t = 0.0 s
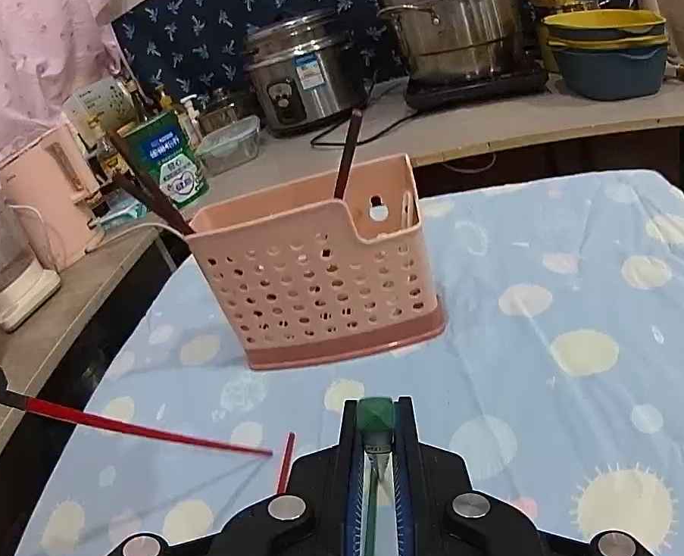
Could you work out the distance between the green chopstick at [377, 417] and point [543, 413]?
about 22.6 cm

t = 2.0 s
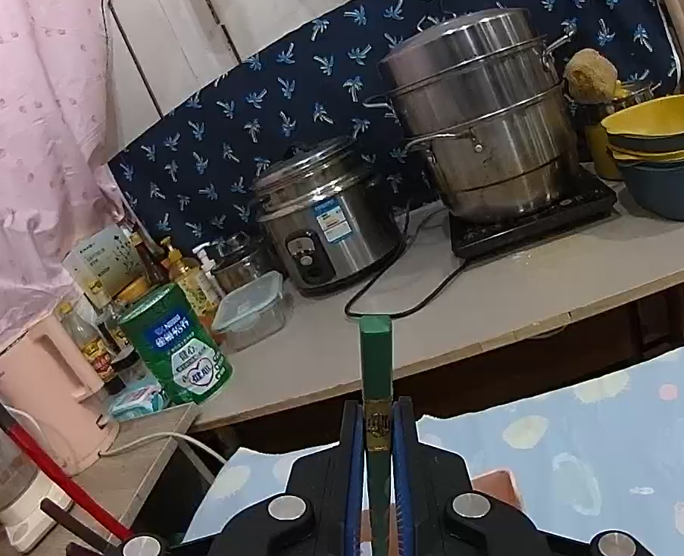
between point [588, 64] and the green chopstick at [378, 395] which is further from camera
point [588, 64]

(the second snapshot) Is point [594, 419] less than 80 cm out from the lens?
yep

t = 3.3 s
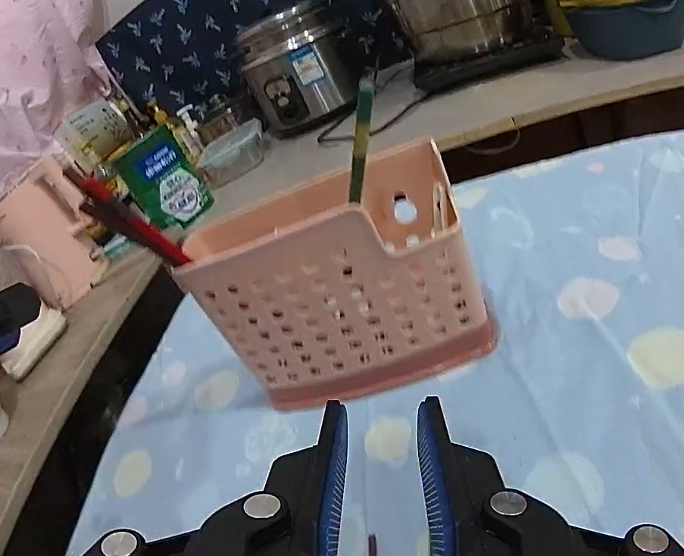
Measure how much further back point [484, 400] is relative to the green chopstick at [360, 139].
about 6.0 cm

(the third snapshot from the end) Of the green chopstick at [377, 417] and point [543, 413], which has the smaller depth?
the green chopstick at [377, 417]

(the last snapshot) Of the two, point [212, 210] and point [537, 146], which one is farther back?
point [212, 210]

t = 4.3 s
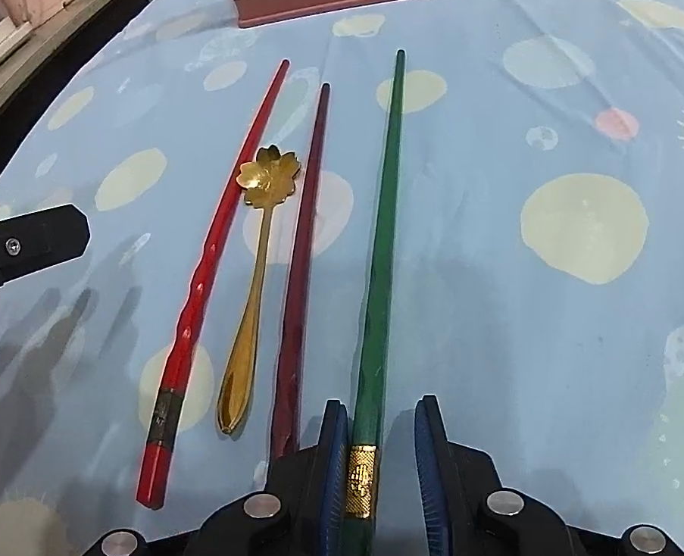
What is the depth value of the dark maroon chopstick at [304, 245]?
about 16.8 cm

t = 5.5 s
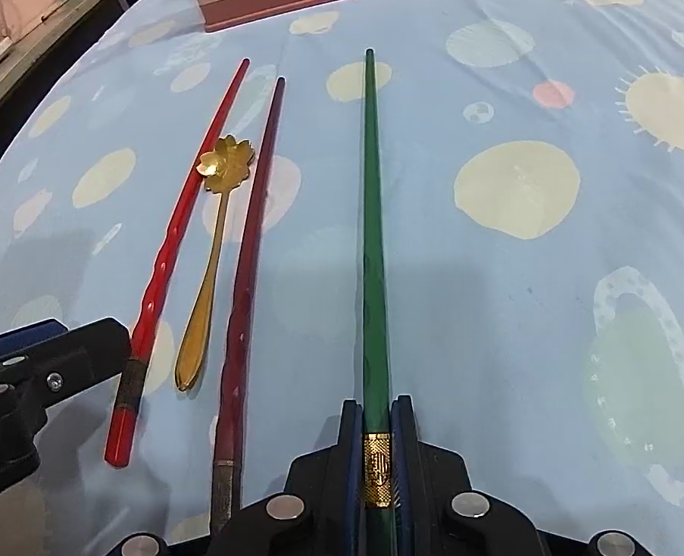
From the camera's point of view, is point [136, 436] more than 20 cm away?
nope

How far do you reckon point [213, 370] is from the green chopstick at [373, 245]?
about 6.8 cm

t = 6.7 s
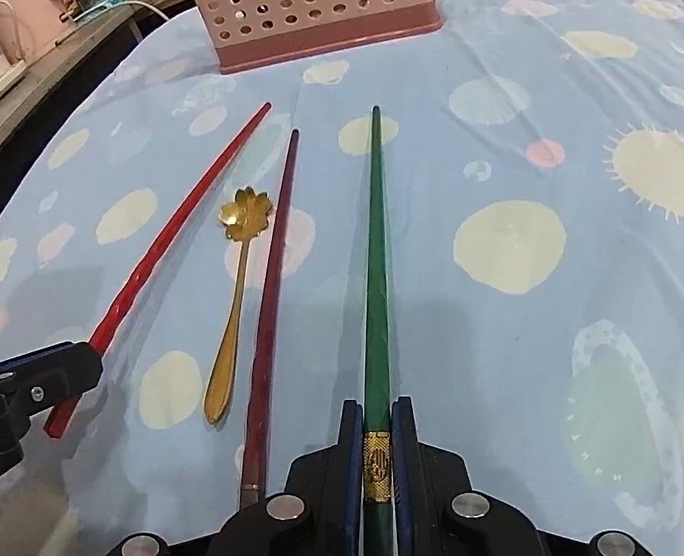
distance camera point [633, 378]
about 13.1 cm

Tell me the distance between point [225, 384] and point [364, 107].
about 17.7 cm

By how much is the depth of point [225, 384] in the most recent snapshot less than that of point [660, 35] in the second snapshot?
53.1 cm

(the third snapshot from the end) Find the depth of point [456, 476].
about 8.4 cm

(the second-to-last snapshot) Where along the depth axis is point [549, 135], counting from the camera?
about 16.6 cm

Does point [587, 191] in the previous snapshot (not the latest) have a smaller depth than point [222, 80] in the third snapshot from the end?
yep

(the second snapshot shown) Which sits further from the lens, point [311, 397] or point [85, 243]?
point [85, 243]

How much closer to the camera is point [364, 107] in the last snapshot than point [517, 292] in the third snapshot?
8.8 cm

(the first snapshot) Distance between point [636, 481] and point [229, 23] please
about 134.7 cm

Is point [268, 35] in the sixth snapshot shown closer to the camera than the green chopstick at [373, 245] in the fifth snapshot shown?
nope

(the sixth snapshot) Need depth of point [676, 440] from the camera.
about 11.4 cm

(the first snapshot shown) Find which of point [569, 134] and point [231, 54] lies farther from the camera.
point [231, 54]

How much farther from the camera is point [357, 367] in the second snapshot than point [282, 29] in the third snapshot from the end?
33.3 cm

